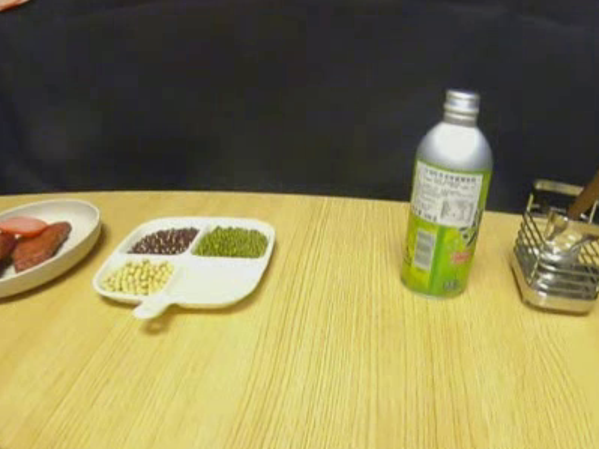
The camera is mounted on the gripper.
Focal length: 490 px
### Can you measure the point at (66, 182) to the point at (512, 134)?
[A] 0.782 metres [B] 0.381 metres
A

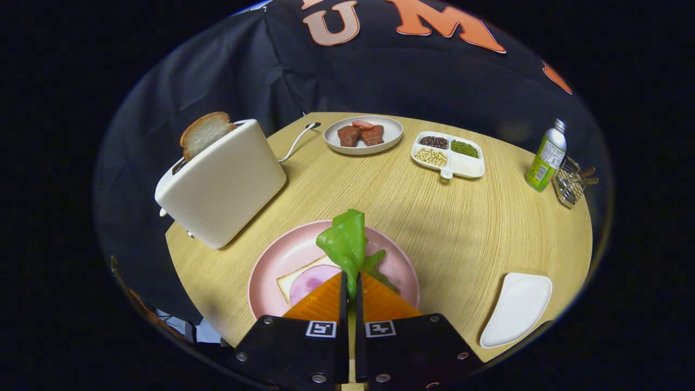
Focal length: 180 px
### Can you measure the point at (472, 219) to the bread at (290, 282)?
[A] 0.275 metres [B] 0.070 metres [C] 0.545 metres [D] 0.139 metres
A

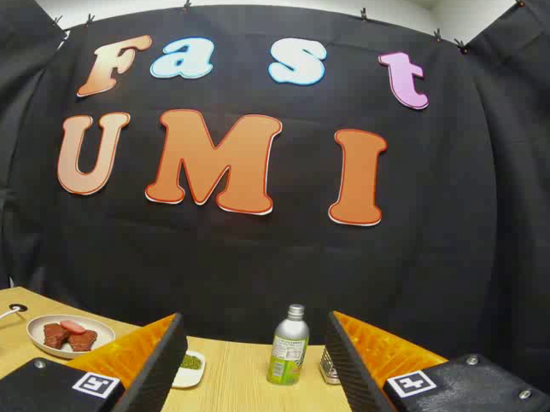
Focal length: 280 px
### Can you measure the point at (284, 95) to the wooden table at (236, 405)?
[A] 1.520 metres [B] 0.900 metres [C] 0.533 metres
B

